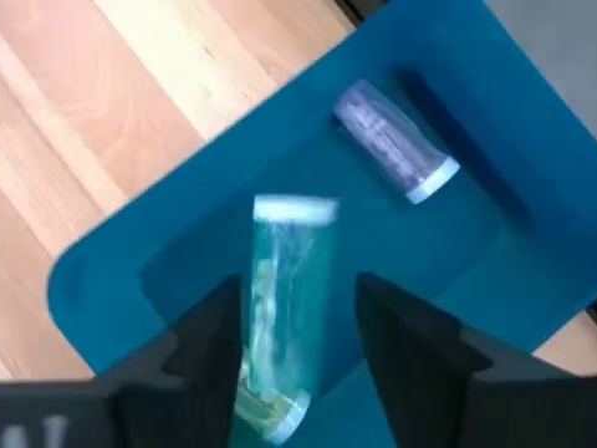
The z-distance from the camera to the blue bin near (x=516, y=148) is 177 mm.
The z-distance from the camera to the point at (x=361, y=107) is 191 mm.
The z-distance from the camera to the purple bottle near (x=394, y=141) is 194 mm.
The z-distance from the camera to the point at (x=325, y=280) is 204 mm.
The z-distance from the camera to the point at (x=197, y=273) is 198 mm.
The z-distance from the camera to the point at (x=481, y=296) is 176 mm.
